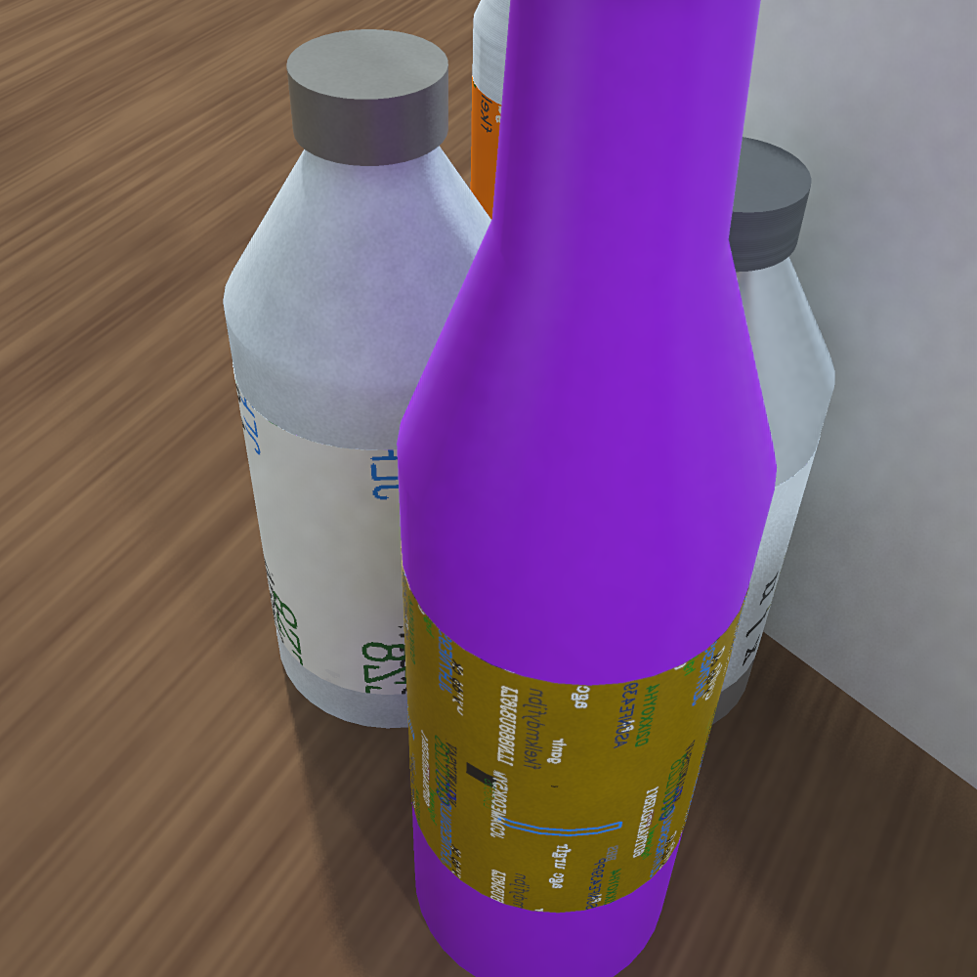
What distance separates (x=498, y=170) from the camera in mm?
150

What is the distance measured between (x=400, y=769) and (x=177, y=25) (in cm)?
48.0

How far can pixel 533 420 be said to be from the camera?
156 millimetres

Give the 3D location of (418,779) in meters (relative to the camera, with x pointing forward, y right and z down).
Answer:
(0.232, -0.014, 0.058)

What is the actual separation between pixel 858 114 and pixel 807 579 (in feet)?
0.41

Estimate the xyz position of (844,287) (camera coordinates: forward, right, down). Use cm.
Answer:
(25.9, 7.9, -4.4)

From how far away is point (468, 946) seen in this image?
0.26m

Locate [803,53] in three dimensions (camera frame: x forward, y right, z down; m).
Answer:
(0.239, 0.064, -0.089)

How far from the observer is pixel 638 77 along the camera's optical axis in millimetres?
129

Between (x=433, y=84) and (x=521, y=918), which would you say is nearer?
(x=433, y=84)

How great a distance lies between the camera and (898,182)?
23.6cm

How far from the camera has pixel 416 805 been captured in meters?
0.24

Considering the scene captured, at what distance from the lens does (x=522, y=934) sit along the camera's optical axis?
241 mm

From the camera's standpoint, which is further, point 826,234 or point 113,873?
point 113,873

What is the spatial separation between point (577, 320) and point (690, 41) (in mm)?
37

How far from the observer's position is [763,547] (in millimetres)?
266

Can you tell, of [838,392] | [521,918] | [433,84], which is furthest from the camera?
[838,392]

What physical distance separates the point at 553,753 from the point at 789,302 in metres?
0.10

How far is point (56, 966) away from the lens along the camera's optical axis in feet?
0.86

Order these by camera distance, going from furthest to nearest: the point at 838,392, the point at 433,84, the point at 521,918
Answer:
the point at 838,392 → the point at 521,918 → the point at 433,84

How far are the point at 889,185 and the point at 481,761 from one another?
0.14 metres

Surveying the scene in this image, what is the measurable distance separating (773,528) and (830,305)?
5.2 cm

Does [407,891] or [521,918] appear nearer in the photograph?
[521,918]
